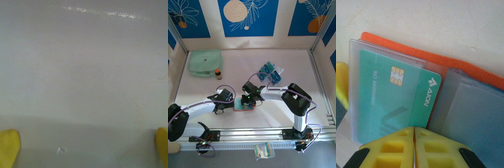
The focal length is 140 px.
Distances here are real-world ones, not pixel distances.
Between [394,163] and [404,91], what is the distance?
40mm

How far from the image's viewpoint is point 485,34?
0.065 meters

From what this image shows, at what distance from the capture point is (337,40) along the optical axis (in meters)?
0.124

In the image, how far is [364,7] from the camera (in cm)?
9.7

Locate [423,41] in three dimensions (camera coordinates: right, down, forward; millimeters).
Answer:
(2, -25, 82)

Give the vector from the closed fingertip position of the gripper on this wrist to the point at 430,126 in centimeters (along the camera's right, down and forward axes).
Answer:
(1.0, -0.6, -0.3)

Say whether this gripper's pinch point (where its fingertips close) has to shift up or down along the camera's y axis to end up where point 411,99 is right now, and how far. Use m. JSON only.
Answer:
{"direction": "up", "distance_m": 0.024}

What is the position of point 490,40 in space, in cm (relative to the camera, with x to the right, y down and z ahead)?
(3.3, -2.0, 6.5)

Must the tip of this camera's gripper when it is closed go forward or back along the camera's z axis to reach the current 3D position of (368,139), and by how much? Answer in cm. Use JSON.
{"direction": "forward", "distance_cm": 2.1}

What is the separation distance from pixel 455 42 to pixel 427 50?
0.016m

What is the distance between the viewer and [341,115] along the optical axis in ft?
0.341

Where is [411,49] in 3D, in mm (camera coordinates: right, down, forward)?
(-5, -22, 86)

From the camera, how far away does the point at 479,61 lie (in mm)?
70

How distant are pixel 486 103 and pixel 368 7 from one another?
9.8 centimetres

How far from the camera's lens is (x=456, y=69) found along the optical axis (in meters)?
0.075

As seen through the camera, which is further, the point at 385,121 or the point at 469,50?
the point at 385,121

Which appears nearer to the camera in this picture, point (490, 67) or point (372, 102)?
point (490, 67)

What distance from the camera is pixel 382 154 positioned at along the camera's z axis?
0.192ft

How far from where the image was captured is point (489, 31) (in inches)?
2.53

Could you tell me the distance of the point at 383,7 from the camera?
0.089 m

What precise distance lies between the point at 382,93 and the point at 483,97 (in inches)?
2.39

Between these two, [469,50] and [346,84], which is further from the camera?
[346,84]

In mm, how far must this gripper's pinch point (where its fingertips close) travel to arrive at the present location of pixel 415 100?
25

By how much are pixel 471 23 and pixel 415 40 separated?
32 millimetres

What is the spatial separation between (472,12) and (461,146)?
0.064 metres
